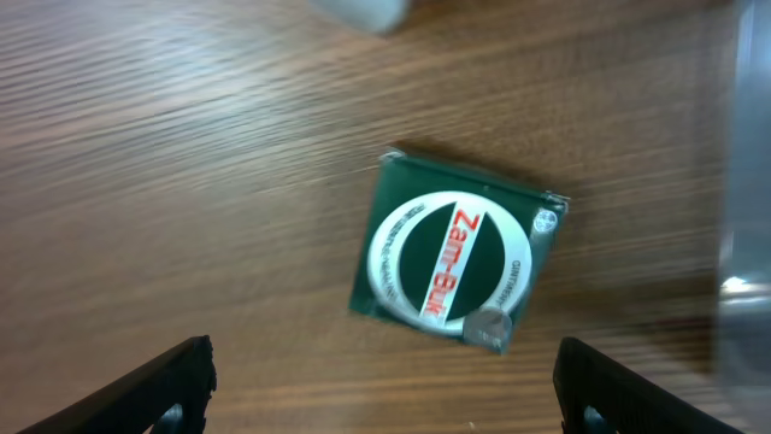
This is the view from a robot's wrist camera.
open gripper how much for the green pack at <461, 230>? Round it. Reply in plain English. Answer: About 6 cm across.
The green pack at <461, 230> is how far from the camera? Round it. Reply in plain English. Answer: I'd estimate 13 cm.
